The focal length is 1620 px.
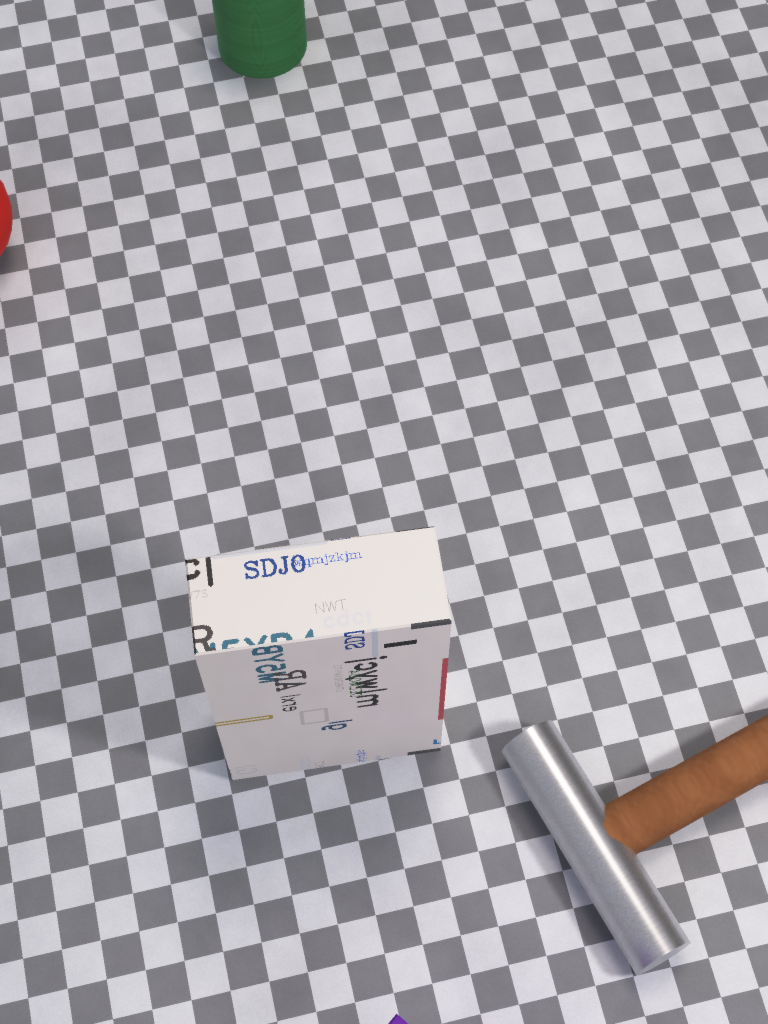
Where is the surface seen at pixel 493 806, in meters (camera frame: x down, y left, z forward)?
(0.131, -0.049, 0.719)

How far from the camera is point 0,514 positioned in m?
0.783

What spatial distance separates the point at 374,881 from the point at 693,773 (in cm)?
14.6

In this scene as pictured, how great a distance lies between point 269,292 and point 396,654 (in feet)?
0.946

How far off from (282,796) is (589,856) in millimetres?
138

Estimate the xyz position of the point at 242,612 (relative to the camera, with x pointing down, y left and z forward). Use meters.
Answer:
(0.037, 0.052, 0.592)

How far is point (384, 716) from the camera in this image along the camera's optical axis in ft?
2.217

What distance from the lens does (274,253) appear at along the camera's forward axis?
2.788ft

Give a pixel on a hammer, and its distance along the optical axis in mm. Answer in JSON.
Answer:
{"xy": [632, 825], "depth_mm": 689}

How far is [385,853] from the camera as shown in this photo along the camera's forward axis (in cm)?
71.0

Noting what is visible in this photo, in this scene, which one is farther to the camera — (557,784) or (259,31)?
(259,31)

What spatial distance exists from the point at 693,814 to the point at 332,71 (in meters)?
0.458

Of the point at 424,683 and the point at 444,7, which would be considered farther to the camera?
the point at 444,7

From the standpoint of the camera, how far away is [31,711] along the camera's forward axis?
0.739 metres

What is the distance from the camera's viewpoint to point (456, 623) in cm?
75.7

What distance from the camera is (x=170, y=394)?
812 millimetres

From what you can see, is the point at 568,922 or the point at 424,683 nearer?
the point at 424,683

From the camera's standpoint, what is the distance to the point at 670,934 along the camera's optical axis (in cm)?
66.9
